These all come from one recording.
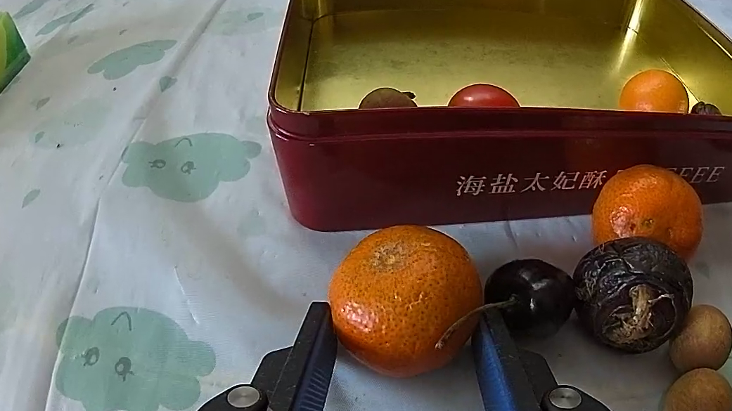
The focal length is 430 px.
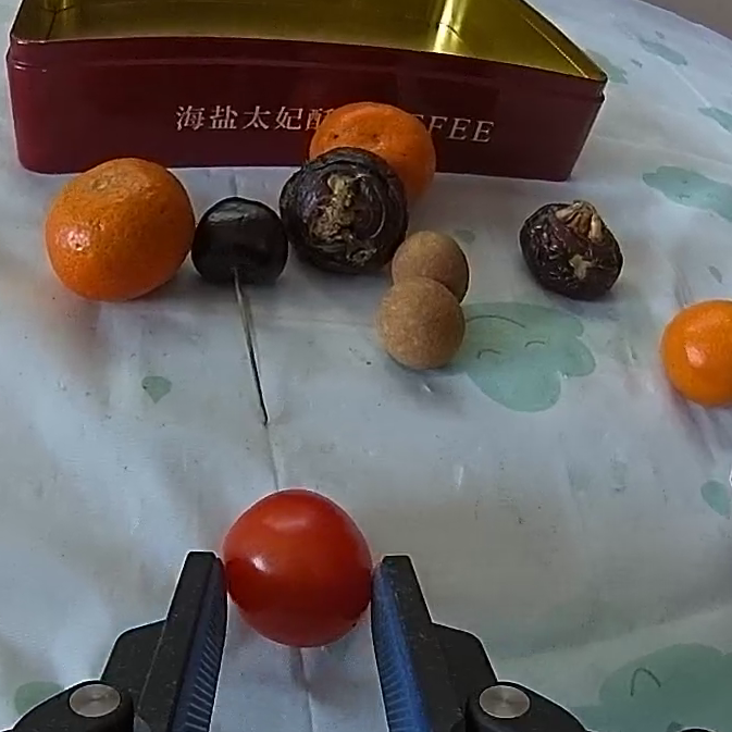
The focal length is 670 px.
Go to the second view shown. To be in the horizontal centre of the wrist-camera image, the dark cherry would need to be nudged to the right.
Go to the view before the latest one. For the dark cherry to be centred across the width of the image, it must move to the left.
